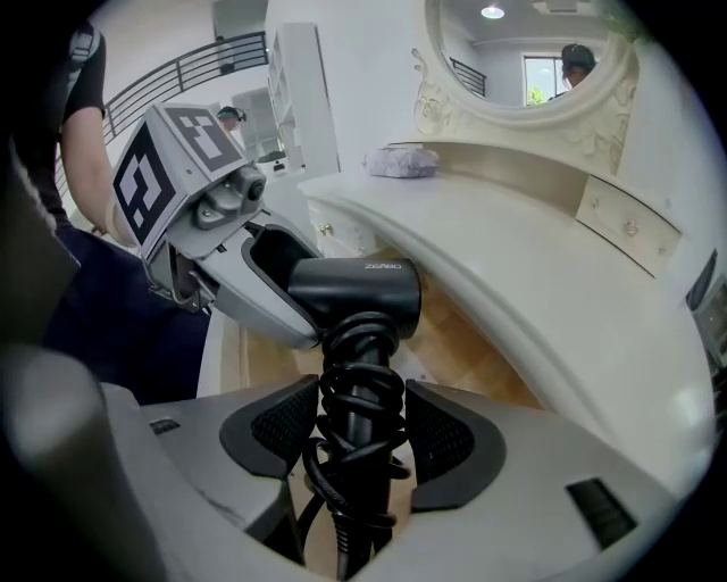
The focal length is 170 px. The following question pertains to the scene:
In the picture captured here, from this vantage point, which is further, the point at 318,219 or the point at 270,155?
the point at 270,155

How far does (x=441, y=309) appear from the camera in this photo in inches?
9.48

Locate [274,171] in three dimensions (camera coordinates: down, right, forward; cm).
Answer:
(-162.1, -121.3, 189.4)

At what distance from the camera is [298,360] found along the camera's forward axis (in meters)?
0.208

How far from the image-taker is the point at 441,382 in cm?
17.2

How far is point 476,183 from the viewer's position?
27.8 cm

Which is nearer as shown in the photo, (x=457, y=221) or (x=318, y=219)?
(x=457, y=221)

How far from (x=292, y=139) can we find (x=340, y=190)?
159.3cm

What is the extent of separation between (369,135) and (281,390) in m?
0.985

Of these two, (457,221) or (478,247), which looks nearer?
(478,247)

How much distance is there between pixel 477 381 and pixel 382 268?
17.4cm

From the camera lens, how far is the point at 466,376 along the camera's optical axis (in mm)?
171

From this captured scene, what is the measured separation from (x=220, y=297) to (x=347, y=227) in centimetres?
27.0

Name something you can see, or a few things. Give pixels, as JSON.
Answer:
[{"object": "cord", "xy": [360, 393]}]

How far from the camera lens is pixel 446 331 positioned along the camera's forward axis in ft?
0.709

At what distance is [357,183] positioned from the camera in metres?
0.336

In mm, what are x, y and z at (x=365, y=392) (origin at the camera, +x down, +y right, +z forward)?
(60, 1, 92)

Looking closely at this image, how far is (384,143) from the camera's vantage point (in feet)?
1.980
